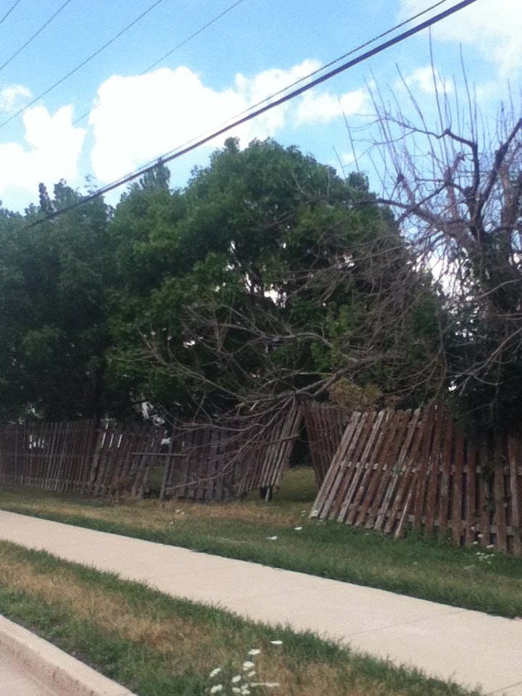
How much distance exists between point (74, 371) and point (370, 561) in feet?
45.4

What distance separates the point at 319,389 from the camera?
1366cm

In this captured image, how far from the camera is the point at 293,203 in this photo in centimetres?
1638

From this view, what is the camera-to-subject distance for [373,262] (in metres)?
10.6

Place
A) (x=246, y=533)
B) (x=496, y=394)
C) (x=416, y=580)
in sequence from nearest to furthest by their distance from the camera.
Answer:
(x=416, y=580)
(x=496, y=394)
(x=246, y=533)

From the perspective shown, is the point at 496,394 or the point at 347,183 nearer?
the point at 496,394

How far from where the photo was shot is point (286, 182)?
613 inches

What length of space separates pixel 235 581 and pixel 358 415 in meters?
4.84

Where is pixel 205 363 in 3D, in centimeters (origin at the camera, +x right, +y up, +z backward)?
(-110, -31, -1627)

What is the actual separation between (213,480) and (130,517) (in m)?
2.43

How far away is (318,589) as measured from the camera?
297 inches

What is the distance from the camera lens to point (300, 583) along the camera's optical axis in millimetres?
7820

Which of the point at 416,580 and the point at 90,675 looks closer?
the point at 90,675

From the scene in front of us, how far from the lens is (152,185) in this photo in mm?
23938

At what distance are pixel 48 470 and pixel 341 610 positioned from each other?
16976 millimetres

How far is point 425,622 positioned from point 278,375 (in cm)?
908

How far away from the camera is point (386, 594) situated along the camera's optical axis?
7203mm

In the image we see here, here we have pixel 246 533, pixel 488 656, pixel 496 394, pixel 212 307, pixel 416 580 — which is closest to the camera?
pixel 488 656

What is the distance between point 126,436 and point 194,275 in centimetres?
470

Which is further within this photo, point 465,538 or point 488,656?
point 465,538

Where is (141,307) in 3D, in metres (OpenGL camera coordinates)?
(-2.55, 0.85, -17.39)

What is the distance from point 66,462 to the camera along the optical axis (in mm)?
21250

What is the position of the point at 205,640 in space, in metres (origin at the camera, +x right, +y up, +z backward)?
(-0.39, -2.06, -5.76)
